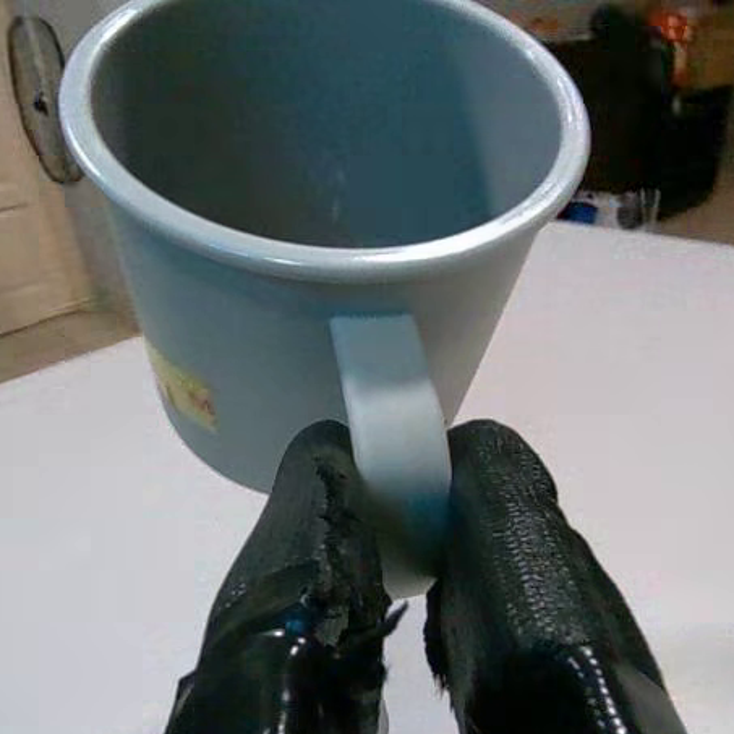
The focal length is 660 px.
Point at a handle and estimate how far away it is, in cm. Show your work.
Position in the image: (399, 430)
Edge pixels: (376, 316), (427, 586)
Span in pixels = sqrt((427 - 376)^2 + (586 - 316)^2) = 275 px
Real span: about 3.6 cm
Distance from the camera = focal length * real span / span in pixels = 660 * 3.6 / 275 = 8.6 cm
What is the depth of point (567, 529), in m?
0.068
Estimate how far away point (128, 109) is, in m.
0.118
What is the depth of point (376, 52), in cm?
13.6
